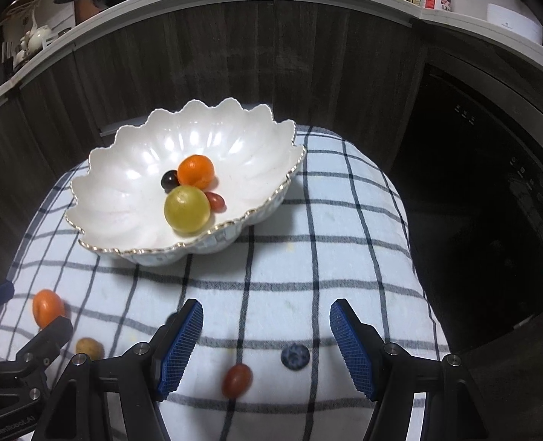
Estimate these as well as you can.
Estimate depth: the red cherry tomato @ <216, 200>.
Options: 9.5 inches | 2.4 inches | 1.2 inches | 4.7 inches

9.5 inches

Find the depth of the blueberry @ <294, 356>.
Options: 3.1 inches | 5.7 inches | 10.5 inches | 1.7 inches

5.7 inches

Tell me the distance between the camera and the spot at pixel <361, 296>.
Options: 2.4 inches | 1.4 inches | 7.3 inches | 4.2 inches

7.3 inches

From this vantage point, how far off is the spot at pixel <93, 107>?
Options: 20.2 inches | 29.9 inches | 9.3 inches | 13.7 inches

20.2 inches

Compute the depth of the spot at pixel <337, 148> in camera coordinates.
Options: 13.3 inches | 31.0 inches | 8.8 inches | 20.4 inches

13.3 inches

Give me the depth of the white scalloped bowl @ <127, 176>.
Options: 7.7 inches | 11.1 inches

11.1 inches

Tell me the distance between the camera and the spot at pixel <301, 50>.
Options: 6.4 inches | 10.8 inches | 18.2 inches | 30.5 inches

18.2 inches

